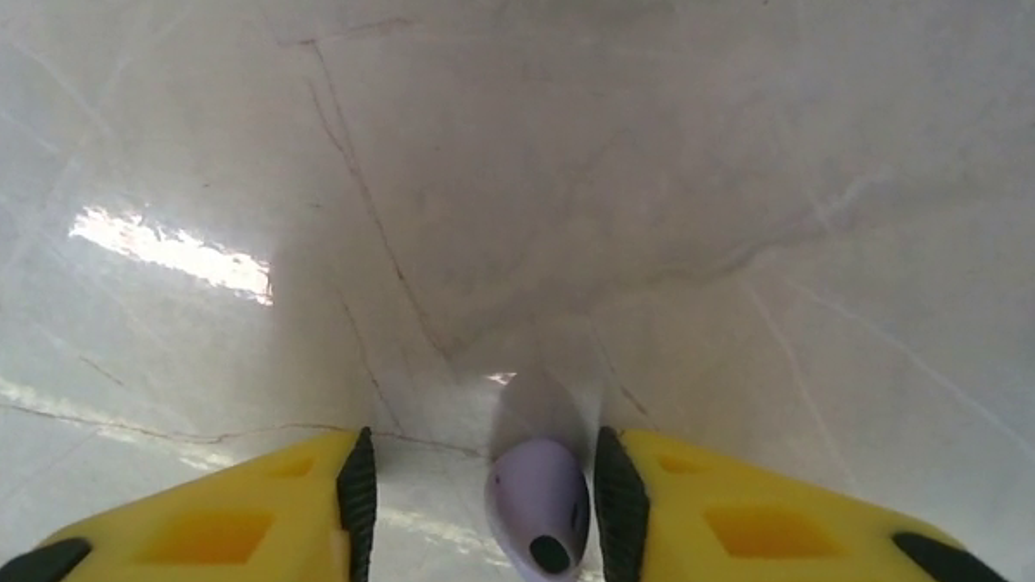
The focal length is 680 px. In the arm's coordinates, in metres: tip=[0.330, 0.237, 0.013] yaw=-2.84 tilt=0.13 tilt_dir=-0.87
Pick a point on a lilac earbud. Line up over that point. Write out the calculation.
Lilac earbud: pixel (539, 505)
Where the gripper would land: (484, 465)
Gap right in the image ≈ 0.007 m
Gap up in the image ≈ 0.001 m
Image right, in the arm's axes = (cos(yaw), sin(yaw)) = (cos(-2.84), sin(-2.84)) = (-0.955, -0.297)
Image up, in the arm's axes = (-sin(yaw), cos(yaw)) = (0.297, -0.955)
Move = gap right × image right + gap up × image up = 0.007 × (-0.955, -0.297) + 0.001 × (0.297, -0.955) = (-0.006, -0.003) m
Goal = tip + move = (0.330, 0.237) + (-0.006, -0.003) = (0.324, 0.234) m
Distance to move = √((-0.006)² + (-0.003)²) = 0.007 m
Lined up to begin with (within 0.02 m)? 0.007 < 0.02, so yes
